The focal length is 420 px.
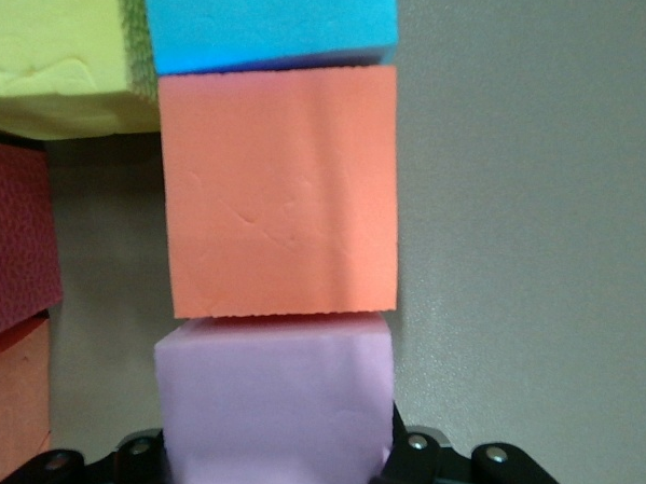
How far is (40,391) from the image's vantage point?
6.44 inches

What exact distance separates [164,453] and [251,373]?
33mm

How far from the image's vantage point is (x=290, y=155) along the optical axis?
0.106 metres

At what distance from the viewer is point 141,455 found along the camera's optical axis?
10.7 centimetres

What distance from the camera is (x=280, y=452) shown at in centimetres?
10.9

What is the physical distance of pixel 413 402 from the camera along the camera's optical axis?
6.89 inches

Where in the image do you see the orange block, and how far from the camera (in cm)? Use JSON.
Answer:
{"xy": [278, 192], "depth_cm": 10.6}

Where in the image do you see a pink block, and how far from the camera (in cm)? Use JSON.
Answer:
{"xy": [272, 406], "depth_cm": 10.8}

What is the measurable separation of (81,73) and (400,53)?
4.37 inches

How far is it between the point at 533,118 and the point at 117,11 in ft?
0.482

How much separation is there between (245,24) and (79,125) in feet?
0.245

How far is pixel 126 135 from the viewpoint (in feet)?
0.532

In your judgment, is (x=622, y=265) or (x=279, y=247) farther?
(x=622, y=265)

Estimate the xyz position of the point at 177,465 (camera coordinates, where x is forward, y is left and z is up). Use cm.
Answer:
(11.0, 3.9, -6.0)

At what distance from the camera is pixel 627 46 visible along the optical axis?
0.162 metres

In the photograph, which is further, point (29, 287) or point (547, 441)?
point (547, 441)

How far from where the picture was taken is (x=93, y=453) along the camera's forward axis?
17.6 centimetres

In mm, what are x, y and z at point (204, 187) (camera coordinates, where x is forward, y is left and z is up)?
(106, 30, 14)

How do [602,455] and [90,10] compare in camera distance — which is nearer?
[90,10]
